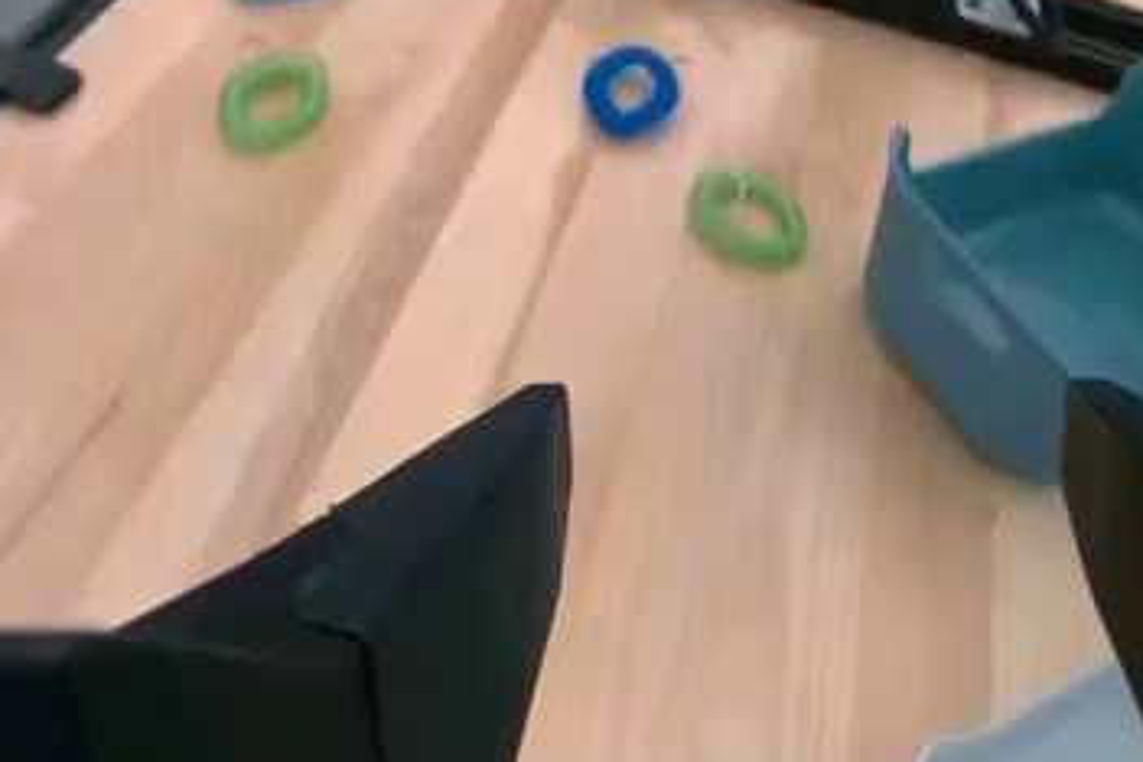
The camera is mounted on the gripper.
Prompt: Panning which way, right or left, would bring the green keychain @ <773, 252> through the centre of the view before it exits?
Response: right

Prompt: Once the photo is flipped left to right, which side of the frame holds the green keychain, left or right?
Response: left

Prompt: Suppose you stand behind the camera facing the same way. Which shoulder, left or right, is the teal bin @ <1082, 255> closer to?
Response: right

